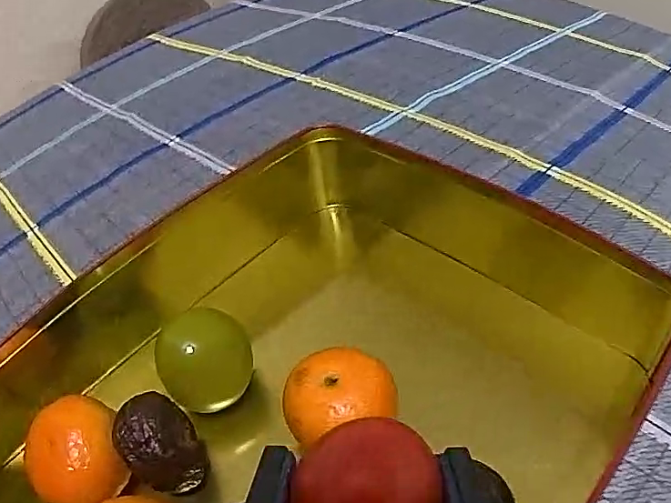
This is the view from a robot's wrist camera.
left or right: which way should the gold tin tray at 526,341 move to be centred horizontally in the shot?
Left
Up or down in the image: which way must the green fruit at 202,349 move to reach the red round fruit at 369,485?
Down
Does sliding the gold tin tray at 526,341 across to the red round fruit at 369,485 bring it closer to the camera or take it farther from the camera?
Closer
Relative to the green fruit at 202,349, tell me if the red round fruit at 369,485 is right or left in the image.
Right
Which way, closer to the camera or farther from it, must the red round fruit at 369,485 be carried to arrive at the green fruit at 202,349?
Farther
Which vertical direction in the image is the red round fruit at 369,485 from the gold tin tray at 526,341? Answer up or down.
Down
